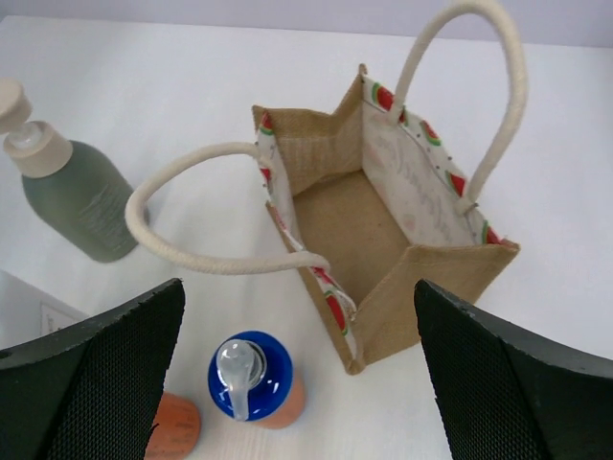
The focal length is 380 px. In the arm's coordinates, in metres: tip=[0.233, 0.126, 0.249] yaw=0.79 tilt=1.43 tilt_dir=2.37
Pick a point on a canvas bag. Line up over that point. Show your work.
Canvas bag: at (375, 213)
Going straight down, the gripper lands at: (318, 390)
Gap right in the image ≈ 0.072 m
Gap up in the image ≈ 0.192 m
Image right, in the arm's axes = (cos(yaw), sin(yaw)) = (cos(0.79), sin(0.79)) = (0.704, 0.710)
Image up, in the arm's axes = (-sin(yaw), cos(yaw)) = (-0.710, 0.704)
Move = gap right × image right + gap up × image up = 0.072 × (0.704, 0.710) + 0.192 × (-0.710, 0.704) = (-0.086, 0.186) m
Goal = tip + move = (0.233, 0.126) + (-0.086, 0.186) = (0.147, 0.312) m
Distance to move = √((-0.086)² + 0.186²) = 0.205 m
Lined up already (within 0.02 m)? 0.205 ≥ 0.02, so no
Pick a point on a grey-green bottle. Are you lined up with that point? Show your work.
Grey-green bottle: at (75, 189)
Going straight down, the gripper lands at: (318, 390)
Gap right in the image ≈ -0.216 m
Gap up in the image ≈ 0.153 m
Image right, in the arm's axes = (cos(yaw), sin(yaw)) = (cos(0.79), sin(0.79)) = (0.704, 0.710)
Image up, in the arm's axes = (-sin(yaw), cos(yaw)) = (-0.710, 0.704)
Move = gap right × image right + gap up × image up = -0.216 × (0.704, 0.710) + 0.153 × (-0.710, 0.704) = (-0.261, -0.046) m
Goal = tip + move = (0.233, 0.126) + (-0.261, -0.046) = (-0.028, 0.080) m
Distance to move = √((-0.261)² + (-0.046)²) = 0.265 m
Lined up (within 0.02 m)? 0.265 ≥ 0.02, so no
